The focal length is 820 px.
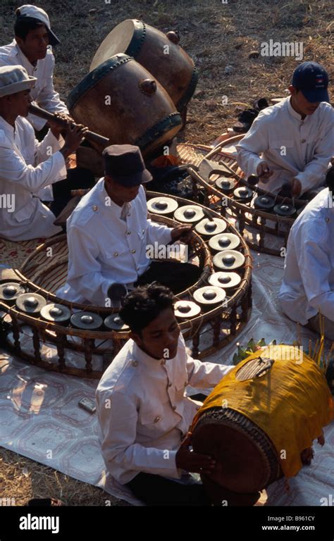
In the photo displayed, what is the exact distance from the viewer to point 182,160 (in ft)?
23.3

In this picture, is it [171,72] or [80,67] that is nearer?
[171,72]

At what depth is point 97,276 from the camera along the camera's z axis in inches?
190

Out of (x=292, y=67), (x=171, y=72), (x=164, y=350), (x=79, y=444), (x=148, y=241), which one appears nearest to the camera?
(x=164, y=350)

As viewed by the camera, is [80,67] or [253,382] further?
[80,67]

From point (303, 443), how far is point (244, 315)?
1647 mm

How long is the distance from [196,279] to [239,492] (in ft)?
6.05

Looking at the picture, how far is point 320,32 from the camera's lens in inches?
377

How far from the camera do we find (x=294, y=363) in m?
3.69

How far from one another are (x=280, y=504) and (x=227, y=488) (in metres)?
0.50

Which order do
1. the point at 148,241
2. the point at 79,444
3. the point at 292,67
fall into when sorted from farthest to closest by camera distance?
1. the point at 292,67
2. the point at 148,241
3. the point at 79,444

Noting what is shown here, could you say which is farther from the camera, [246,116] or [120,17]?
[120,17]

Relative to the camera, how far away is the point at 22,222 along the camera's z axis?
19.2ft

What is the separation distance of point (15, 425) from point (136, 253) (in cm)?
130

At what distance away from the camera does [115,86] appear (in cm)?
626

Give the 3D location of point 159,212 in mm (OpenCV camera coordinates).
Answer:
(-51, -402, 5648)

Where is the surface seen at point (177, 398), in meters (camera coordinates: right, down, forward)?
(0.05, 0.60, 3.85)

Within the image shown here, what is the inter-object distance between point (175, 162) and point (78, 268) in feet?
6.93

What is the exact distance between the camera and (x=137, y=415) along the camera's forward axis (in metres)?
3.59

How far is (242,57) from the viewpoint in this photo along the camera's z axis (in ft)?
29.9

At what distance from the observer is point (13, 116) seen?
5566 millimetres

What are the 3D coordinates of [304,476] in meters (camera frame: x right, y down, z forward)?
(0.69, 1.03, 4.08)

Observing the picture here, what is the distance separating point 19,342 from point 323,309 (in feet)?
5.95
